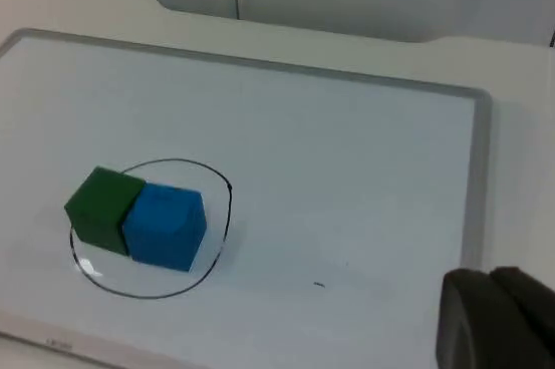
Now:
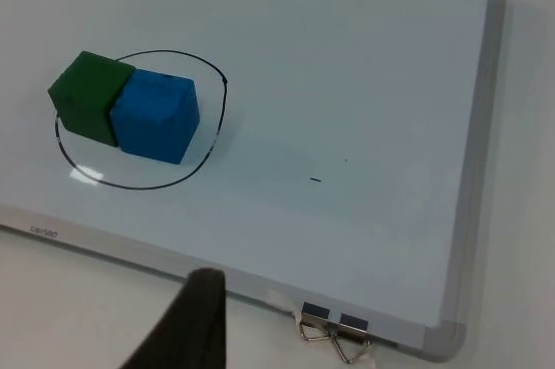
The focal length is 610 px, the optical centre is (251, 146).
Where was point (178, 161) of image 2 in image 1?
[186, 269]
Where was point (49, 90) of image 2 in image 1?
[66, 206]
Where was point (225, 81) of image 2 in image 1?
[230, 187]
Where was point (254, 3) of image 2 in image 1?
[256, 110]
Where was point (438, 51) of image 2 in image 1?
[430, 153]
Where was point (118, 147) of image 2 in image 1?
[130, 257]
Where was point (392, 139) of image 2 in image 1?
[392, 242]
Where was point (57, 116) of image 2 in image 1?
[72, 228]
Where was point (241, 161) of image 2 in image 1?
[247, 267]
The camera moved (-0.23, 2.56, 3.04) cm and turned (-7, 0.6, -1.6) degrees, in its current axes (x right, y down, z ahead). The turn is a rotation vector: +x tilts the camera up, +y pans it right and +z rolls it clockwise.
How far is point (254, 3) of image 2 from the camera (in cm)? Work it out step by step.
Same point in image 1: (256, 110)
Lens distortion: small
Without the rotation = (256, 110) rotated by (7, -0.6, 1.6) degrees = (252, 34)
Parallax in y = 34 - 3 = 31 px
Pixels from centre = 34 - 146 = -112 px
Depth = (focal length * move down - pixels from centre * move ahead) / parallax = (610 * 2.56 - (-112) * 3.04) / 31 = (1561.6 - (-340.48)) / 31 = 1902.08 / 31 = 61.4 cm
